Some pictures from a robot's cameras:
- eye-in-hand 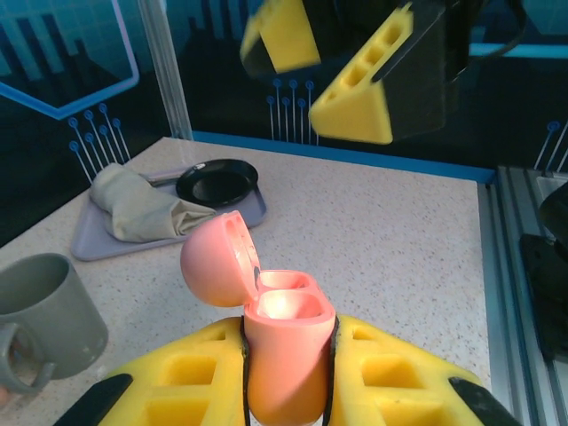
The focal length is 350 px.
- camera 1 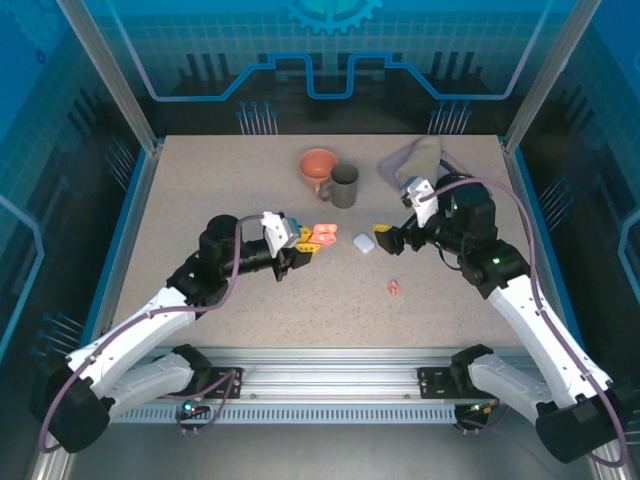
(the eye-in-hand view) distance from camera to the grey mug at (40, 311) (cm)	30.9
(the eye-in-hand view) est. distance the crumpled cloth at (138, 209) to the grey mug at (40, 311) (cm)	27.1
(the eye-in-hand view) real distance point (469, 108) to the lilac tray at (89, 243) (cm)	69.3
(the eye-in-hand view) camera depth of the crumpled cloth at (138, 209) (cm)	56.3
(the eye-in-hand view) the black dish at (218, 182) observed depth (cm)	64.4
